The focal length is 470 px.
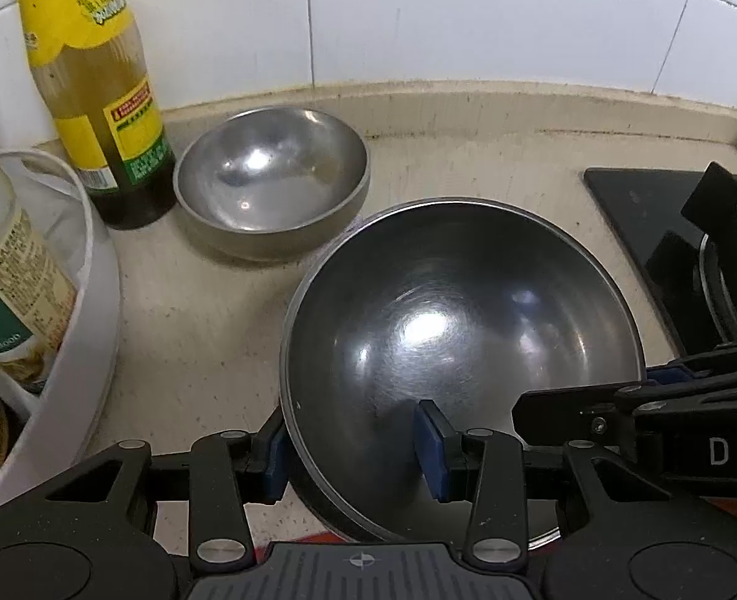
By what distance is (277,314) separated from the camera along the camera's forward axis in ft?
0.811

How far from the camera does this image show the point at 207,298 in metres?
0.254

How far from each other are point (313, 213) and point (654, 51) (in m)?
0.342

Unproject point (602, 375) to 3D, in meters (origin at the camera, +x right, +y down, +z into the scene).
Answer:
(0.074, 0.024, 0.130)

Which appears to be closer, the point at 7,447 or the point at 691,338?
the point at 7,447

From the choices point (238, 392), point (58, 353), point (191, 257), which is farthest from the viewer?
point (191, 257)

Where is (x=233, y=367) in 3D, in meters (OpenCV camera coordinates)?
(-0.070, 0.035, 0.228)

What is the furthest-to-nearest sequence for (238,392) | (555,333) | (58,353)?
(238,392) → (58,353) → (555,333)

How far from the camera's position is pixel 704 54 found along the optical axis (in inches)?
12.00

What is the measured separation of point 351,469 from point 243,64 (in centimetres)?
28.0

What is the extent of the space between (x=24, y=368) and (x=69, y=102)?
0.466 feet

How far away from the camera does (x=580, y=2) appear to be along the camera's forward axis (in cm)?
27.0

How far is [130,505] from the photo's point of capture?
6.5 cm

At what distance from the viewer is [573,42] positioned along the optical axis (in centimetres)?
30.1

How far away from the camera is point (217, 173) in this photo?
259mm

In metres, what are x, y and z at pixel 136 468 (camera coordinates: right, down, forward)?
(-0.045, 0.033, 0.076)

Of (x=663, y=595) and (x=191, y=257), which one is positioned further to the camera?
(x=191, y=257)

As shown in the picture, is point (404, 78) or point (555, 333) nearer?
point (555, 333)

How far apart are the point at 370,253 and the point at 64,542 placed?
0.385 feet

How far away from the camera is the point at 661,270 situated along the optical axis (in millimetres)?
265

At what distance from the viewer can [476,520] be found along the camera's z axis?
65 mm

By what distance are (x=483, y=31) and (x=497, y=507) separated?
1.077 feet

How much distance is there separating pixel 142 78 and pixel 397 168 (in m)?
0.186
